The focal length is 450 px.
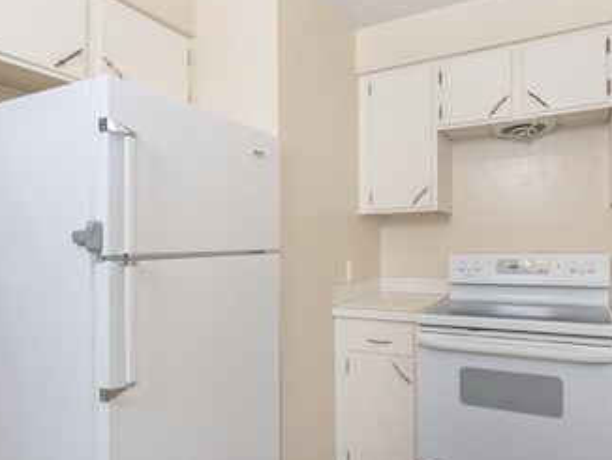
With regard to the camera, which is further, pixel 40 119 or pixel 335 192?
pixel 335 192

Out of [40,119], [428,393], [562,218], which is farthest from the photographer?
[562,218]

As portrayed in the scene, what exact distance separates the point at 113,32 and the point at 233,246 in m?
0.99

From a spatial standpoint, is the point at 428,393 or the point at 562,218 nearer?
the point at 428,393

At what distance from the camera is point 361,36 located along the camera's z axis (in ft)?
8.69

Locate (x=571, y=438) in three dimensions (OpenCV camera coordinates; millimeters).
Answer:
(1041, 813, 1612)

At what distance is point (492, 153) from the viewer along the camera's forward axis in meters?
2.52

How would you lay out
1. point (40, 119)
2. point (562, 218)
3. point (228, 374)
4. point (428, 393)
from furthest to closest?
point (562, 218) → point (428, 393) → point (228, 374) → point (40, 119)

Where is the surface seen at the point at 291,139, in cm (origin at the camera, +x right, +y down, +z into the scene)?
(-4, -39, 202)

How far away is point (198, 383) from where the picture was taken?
4.60 ft

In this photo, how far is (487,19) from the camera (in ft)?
7.41

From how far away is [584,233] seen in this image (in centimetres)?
224

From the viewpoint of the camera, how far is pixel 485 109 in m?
2.23

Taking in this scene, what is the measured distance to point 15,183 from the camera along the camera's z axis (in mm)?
1319

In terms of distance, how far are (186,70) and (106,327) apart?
54.3 inches

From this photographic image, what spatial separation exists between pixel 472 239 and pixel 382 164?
27.4 inches

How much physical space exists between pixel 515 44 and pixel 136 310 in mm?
2121

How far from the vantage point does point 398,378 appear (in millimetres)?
2087

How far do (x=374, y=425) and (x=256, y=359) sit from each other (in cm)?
85

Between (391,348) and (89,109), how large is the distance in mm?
1595

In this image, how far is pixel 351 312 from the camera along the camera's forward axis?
2.22 metres

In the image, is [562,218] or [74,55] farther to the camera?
[562,218]

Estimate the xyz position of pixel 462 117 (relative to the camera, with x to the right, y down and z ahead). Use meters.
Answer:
(0.84, -0.58, 2.30)
